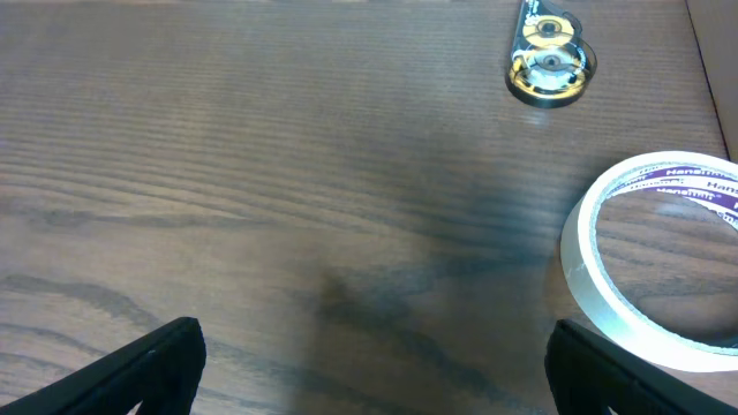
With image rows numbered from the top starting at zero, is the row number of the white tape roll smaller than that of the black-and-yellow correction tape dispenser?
no

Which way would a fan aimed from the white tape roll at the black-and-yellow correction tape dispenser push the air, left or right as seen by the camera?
left

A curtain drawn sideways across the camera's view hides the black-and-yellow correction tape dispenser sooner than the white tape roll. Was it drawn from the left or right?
left

